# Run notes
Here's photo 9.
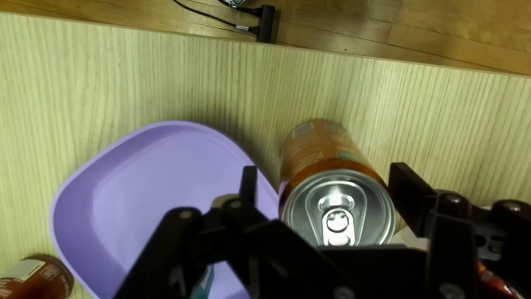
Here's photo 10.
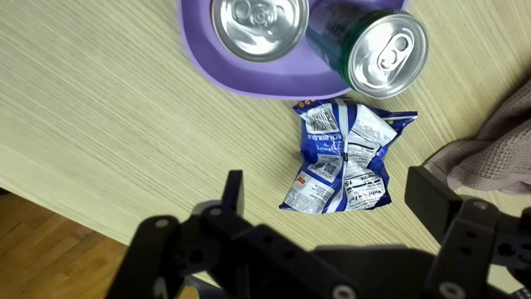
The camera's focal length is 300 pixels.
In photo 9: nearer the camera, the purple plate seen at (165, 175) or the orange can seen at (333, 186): The orange can
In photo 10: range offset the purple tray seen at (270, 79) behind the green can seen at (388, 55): 4.1 inches
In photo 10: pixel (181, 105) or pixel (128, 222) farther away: Pixel (128, 222)
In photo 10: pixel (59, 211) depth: 14.2 inches
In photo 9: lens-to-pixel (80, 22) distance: 8.8 inches
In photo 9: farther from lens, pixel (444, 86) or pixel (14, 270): Pixel (14, 270)
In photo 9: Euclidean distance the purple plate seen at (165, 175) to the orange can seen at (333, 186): 6.4 inches
